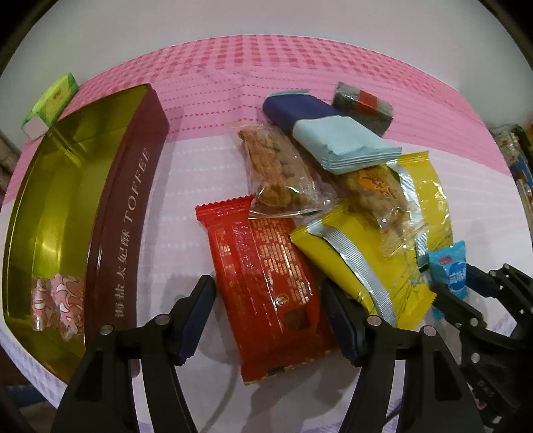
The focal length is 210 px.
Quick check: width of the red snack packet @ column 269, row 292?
51 millimetres
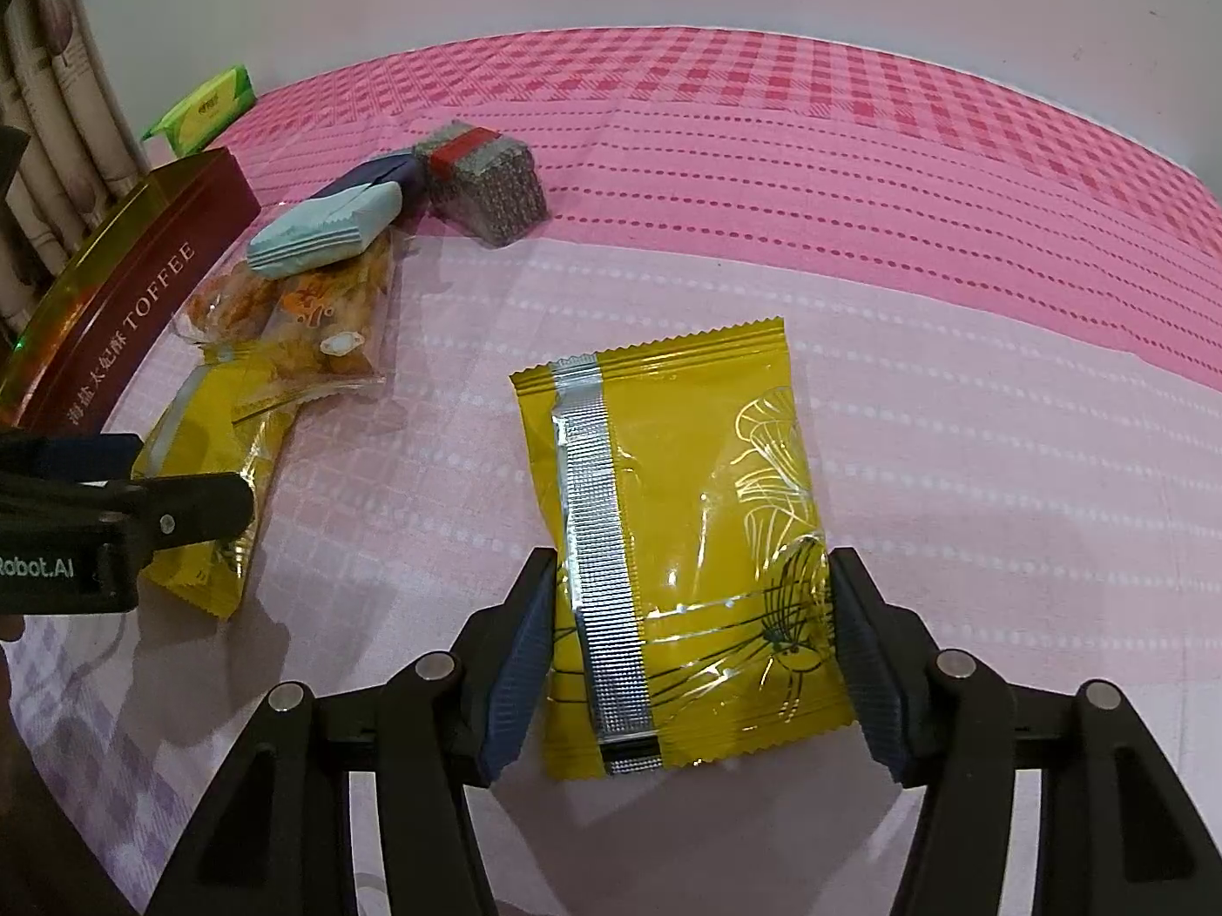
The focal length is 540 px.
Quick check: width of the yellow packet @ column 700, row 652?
55 millimetres
